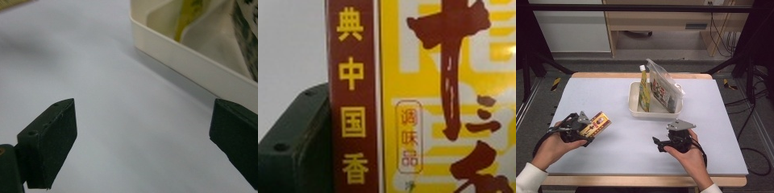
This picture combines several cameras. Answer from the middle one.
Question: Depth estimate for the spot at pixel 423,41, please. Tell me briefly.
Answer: The spot at pixel 423,41 is at a depth of 7.4 centimetres.

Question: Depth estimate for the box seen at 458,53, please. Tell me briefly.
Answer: The box seen at 458,53 is at a depth of 7.4 centimetres.

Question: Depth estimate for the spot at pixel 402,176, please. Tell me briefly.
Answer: The spot at pixel 402,176 is at a depth of 8.0 centimetres.

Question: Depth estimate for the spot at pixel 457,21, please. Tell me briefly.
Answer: The spot at pixel 457,21 is at a depth of 7.3 centimetres.

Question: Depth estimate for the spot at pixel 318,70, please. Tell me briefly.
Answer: The spot at pixel 318,70 is at a depth of 19.1 centimetres.

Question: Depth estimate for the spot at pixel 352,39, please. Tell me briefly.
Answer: The spot at pixel 352,39 is at a depth of 7.6 centimetres.

